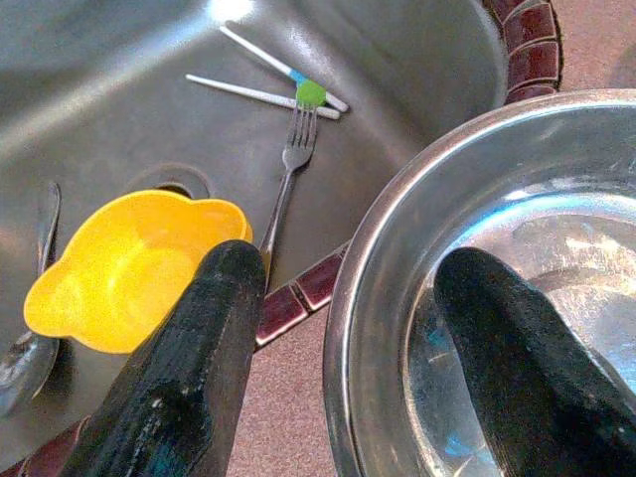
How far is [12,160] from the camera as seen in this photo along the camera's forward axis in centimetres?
35.1

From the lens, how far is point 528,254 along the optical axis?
127 mm

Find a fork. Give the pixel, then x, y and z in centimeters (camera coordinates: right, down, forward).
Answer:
(289, 169), at (-2.6, -5.6, 32.9)

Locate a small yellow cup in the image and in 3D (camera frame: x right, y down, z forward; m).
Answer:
(130, 269), at (-0.129, 0.022, 0.270)

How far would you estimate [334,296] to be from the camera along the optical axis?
0.108m

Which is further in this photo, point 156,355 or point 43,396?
point 43,396

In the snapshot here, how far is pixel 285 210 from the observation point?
320 mm

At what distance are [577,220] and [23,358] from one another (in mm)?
359

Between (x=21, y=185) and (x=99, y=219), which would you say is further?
(x=21, y=185)

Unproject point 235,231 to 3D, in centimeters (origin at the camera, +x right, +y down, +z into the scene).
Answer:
(-5.6, -0.4, 25.8)

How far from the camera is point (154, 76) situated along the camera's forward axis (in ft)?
1.221

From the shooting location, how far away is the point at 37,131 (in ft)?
1.156

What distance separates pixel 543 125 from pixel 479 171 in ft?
0.068

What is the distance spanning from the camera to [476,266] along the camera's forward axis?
95 mm

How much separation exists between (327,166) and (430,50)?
0.122 meters

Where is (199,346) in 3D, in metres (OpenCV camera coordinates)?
(-0.020, 0.018, 0.066)

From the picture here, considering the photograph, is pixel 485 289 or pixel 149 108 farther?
pixel 149 108

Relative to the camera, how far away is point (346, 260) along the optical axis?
111 mm

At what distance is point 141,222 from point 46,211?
0.144m
